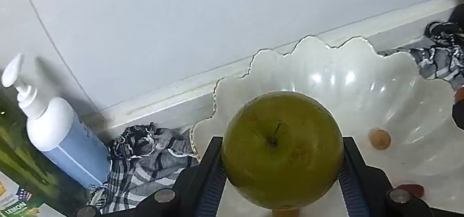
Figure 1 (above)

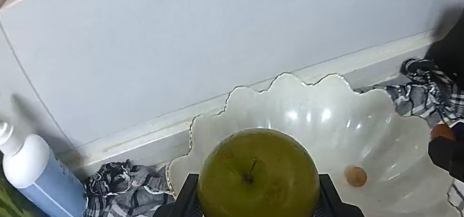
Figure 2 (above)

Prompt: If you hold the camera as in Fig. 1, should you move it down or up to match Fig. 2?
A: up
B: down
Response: A

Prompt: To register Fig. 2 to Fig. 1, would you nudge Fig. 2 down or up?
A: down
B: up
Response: B

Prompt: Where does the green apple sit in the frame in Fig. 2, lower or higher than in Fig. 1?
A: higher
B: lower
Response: B

